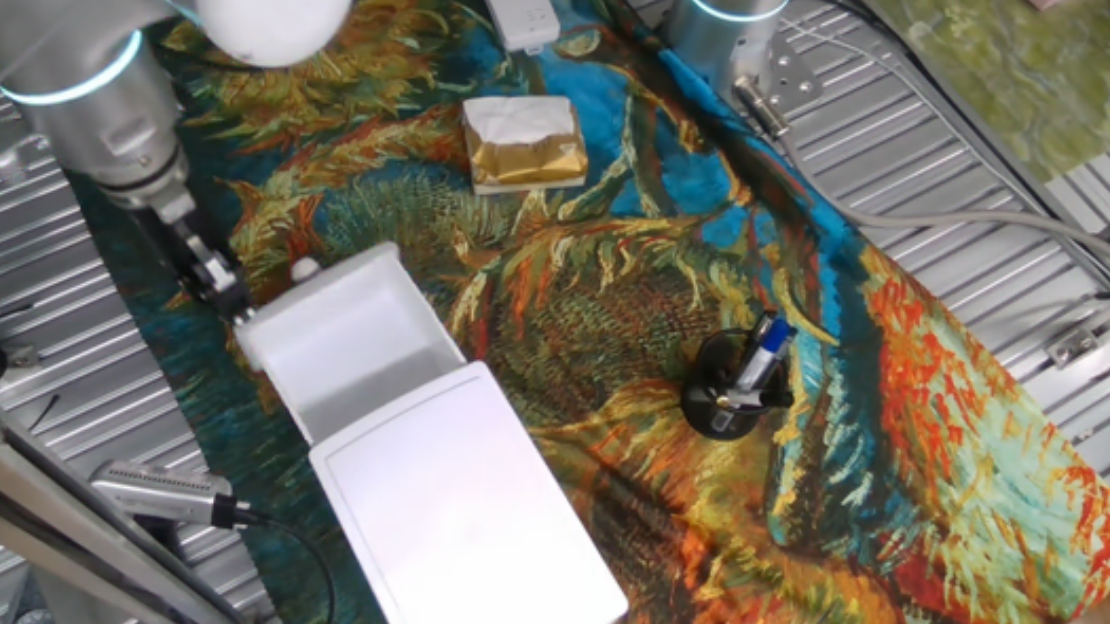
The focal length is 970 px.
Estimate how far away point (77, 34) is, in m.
0.611
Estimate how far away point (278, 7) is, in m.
0.562
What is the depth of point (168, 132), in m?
0.704
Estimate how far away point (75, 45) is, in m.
0.614
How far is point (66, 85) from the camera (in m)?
0.629
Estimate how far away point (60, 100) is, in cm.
65.0
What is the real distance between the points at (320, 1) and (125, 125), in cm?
18.7
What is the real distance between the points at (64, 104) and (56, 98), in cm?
0.6
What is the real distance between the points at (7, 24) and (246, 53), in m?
0.149
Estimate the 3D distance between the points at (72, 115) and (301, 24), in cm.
18.7
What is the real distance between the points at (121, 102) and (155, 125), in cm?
3.6
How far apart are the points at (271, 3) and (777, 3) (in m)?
0.688
